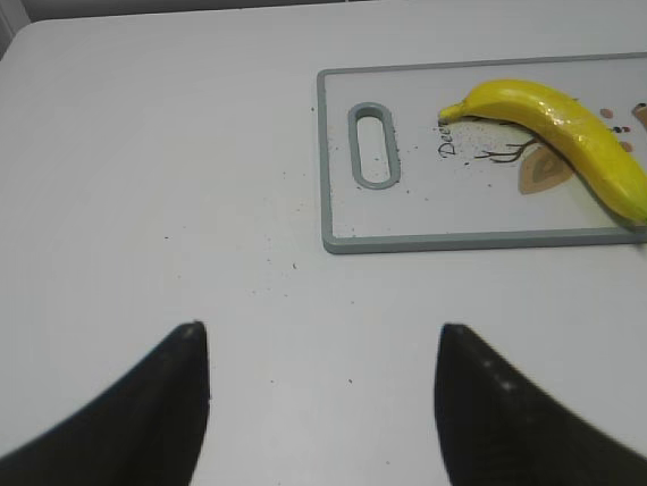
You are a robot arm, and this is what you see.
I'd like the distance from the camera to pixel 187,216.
0.449m
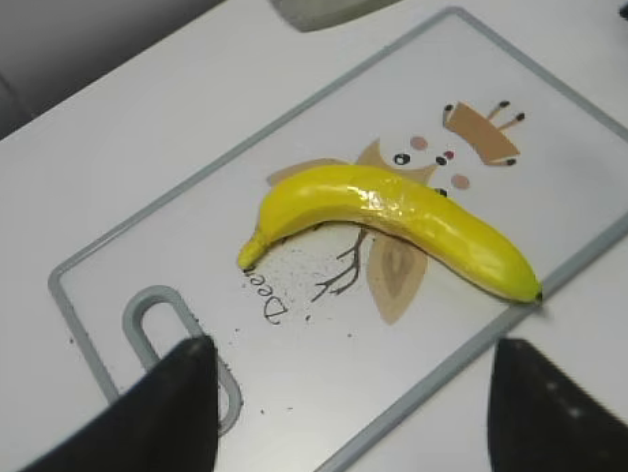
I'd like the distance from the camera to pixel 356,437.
0.377m
